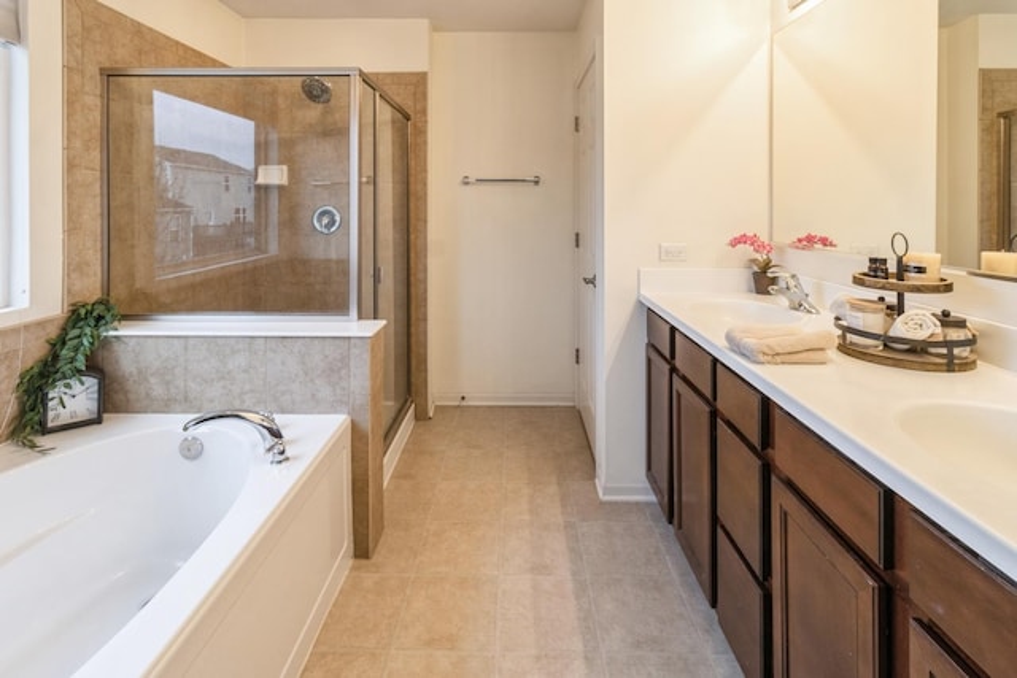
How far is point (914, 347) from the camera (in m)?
1.44
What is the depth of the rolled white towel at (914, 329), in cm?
143.1
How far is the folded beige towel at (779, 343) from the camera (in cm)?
144.4
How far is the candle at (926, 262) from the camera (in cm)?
156.4
